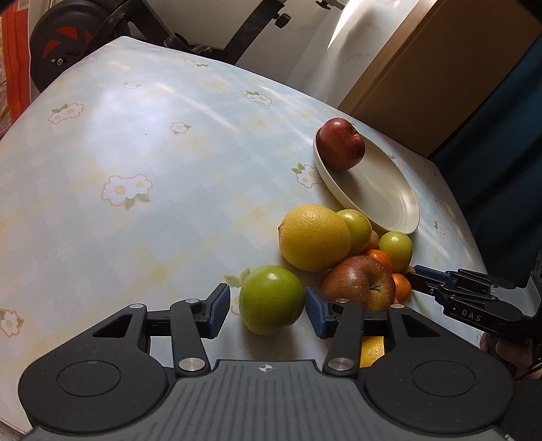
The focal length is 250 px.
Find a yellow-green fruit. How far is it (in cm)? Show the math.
Location: (313, 234)
Edges: (278, 238), (350, 238)
Span in pixels = 350 − 278 = 72 px
Actual span ≈ 5.9 cm
Distance from the camera = focal length × actual span ÷ span in pixels = 250 × 5.9 ÷ 72 = 20.5 cm
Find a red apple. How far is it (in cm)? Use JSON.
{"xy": [339, 144], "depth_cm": 29.0}
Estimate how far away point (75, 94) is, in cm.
21.6
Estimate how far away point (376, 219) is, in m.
0.315
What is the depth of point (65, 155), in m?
0.178
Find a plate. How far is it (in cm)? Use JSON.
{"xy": [373, 187], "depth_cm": 35.3}
